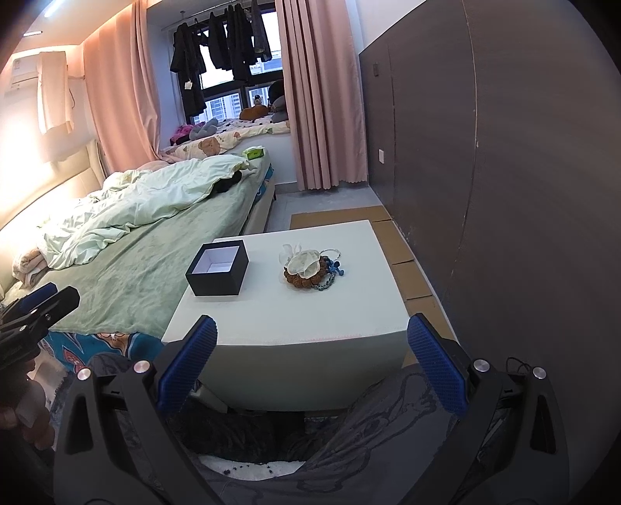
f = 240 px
Estimate the camera's range to the surface at <272, 262>. Use a full sentence.
From where the picture was taken, the surface at <272, 262> is about 544 mm away.
closer to camera: the surface at <438, 289> or the surface at <491, 269>? Use a full sentence.
Comparing the surface at <438, 289> with the surface at <491, 269>, the nearer to the camera is the surface at <491, 269>.
hey which is further back, the surface at <374, 226> or the surface at <481, 242>
Use a full sentence.
Between the surface at <374, 226> and the surface at <481, 242>, the greater distance from the camera belongs to the surface at <374, 226>.
is the surface at <234, 59> more distant from the lens than the surface at <334, 417>
Yes.
How far does the surface at <374, 226> sit from the surface at <334, 417>? Use a full sentence.
The distance of the surface at <334, 417> from the surface at <374, 226> is about 1163 mm.
The surface at <272, 262> and the surface at <491, 269>: distance? Use a full sentence.
Going straight from the surface at <272, 262> to the surface at <491, 269> covers 614 mm.
